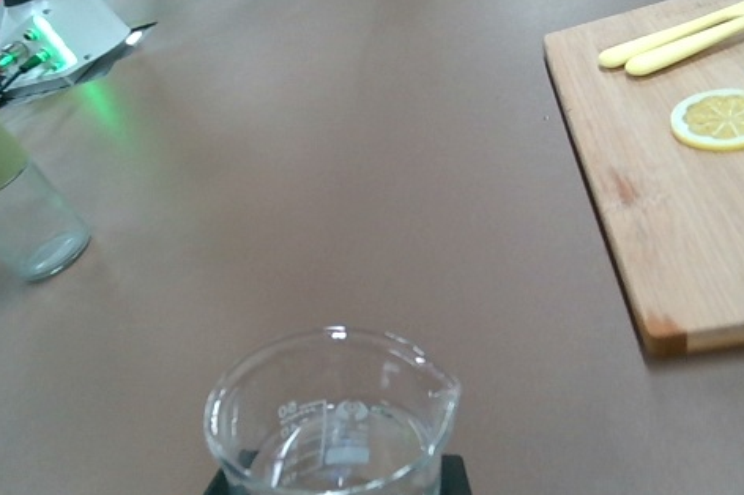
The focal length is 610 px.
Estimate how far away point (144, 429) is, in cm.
34.7
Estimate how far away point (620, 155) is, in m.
0.361
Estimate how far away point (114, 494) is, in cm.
32.0
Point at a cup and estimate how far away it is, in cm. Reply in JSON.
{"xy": [330, 421], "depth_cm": 18.7}
